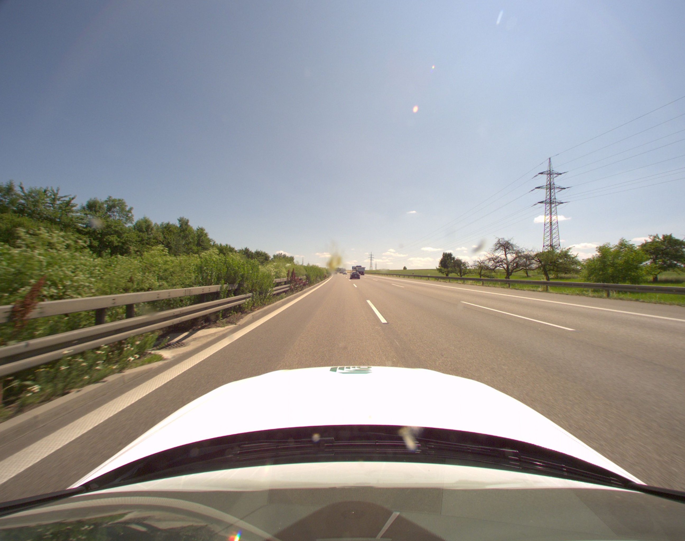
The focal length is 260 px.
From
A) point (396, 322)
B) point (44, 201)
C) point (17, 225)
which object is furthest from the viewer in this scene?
point (44, 201)

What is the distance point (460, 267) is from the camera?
67.3 meters

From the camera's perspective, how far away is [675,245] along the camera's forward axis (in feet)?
70.9

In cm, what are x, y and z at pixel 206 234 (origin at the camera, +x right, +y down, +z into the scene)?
(-3268, -776, 5929)

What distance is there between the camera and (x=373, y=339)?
224 inches

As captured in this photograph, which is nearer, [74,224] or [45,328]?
[45,328]

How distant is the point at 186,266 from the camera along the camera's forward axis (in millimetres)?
7775

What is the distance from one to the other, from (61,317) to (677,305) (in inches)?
727

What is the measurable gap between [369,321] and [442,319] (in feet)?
7.35

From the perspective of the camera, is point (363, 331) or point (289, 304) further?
point (289, 304)

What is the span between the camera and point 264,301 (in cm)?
1110

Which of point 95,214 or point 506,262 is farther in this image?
point 506,262

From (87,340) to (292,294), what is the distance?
40.0ft

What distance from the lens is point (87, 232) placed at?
30.6 metres

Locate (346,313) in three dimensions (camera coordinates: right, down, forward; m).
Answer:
(-0.03, 1.59, 9.37)

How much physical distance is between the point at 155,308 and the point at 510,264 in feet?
180

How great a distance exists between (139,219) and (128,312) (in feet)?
151

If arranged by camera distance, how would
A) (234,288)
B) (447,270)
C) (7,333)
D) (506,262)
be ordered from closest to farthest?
(7,333)
(234,288)
(506,262)
(447,270)

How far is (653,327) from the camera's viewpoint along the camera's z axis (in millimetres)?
6331

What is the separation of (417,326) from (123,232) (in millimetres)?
42889

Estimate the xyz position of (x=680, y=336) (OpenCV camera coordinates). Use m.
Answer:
(7.10, 1.42, 5.47)

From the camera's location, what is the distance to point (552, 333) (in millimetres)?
5846

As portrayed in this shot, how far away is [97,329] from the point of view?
3.77 m
